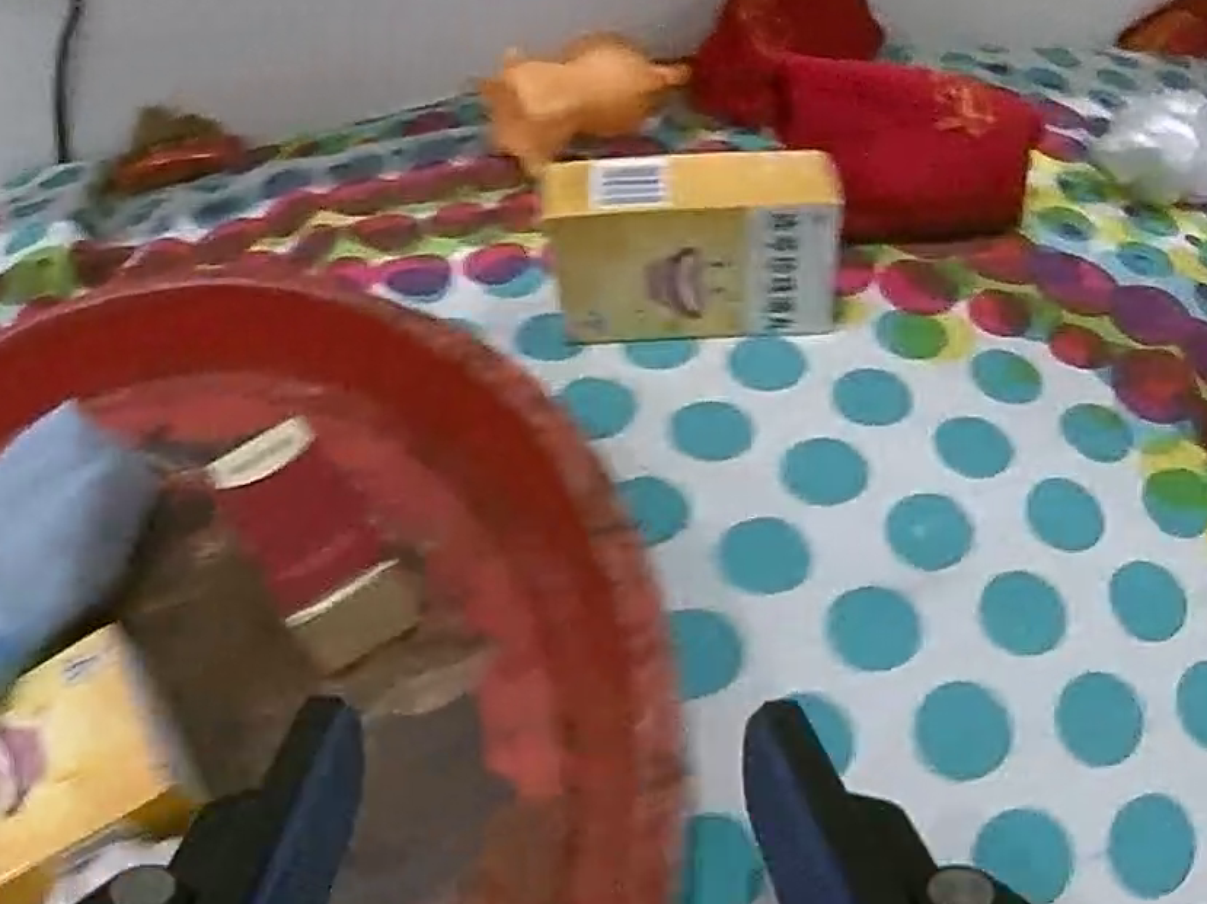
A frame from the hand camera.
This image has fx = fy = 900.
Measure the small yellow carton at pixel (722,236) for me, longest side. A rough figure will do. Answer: 9 centimeters
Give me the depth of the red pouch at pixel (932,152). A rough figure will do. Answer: 28 centimeters
